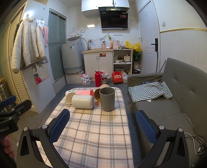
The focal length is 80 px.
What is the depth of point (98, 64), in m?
1.879
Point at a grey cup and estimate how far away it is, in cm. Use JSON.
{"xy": [107, 98], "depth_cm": 34.1}
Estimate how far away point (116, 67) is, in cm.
201.5
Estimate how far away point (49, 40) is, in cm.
119.6
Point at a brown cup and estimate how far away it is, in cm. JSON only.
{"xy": [97, 93], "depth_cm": 45.0}
